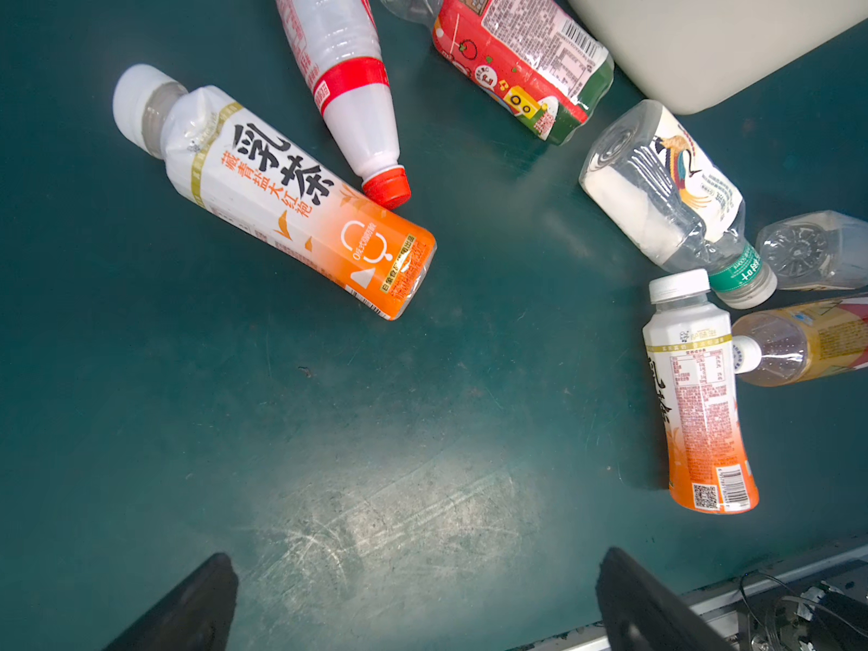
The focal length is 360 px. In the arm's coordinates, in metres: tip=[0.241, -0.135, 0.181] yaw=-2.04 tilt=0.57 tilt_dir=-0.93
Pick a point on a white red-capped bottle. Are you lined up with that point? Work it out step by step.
White red-capped bottle: pixel (329, 28)
Where the gripper would land: (344, 435)
Gap right in the image ≈ -0.015 m
Gap up in the image ≈ 0.226 m
Image right, in the arm's axes = (cos(yaw), sin(yaw)) = (cos(-2.04), sin(-2.04)) = (-0.452, -0.892)
Image up, in the arm's axes = (-sin(yaw), cos(yaw)) = (0.892, -0.452)
Move = gap right · image right + gap up · image up = -0.015 · (-0.452, -0.892) + 0.226 · (0.892, -0.452) = (0.208, -0.089) m
New position = tip + move = (0.241, -0.135) + (0.208, -0.089) = (0.449, -0.224) m
Distance to move = √(0.208² + (-0.089)²) = 0.226 m
Lined up (within 0.02 m)? 0.226 ≥ 0.02, so no
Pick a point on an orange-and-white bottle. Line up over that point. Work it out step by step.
Orange-and-white bottle: pixel (235, 166)
Where the gripper would land: (344, 435)
Gap right in the image ≈ -0.063 m
Gap up in the image ≈ 0.145 m
Image right, in the arm's axes = (cos(yaw), sin(yaw)) = (cos(-2.04), sin(-2.04)) = (-0.452, -0.892)
Image up, in the arm's axes = (-sin(yaw), cos(yaw)) = (0.892, -0.452)
Move = gap right · image right + gap up · image up = -0.063 · (-0.452, -0.892) + 0.145 · (0.892, -0.452) = (0.158, -0.009) m
New position = tip + move = (0.241, -0.135) + (0.158, -0.009) = (0.399, -0.144) m
Distance to move = √(0.158² + (-0.009)²) = 0.158 m
Lined up before moving (within 0.02 m)? 0.158 ≥ 0.02, so no
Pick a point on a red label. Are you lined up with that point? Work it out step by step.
Red label: pixel (354, 73)
Where the gripper would land: (344, 435)
Gap right in the image ≈ 0.000 m
Gap up in the image ≈ 0.208 m
Image right, in the arm's axes = (cos(yaw), sin(yaw)) = (cos(-2.04), sin(-2.04)) = (-0.452, -0.892)
Image up, in the arm's axes = (-sin(yaw), cos(yaw)) = (0.892, -0.452)
Move = gap right · image right + gap up · image up = 0.000 · (-0.452, -0.892) + 0.208 · (0.892, -0.452) = (0.186, -0.094) m
New position = tip + move = (0.241, -0.135) + (0.186, -0.094) = (0.427, -0.229) m
Distance to move = √(0.186² + (-0.094)²) = 0.208 m
Lined up (within 0.02 m)? 0.208 ≥ 0.02, so no
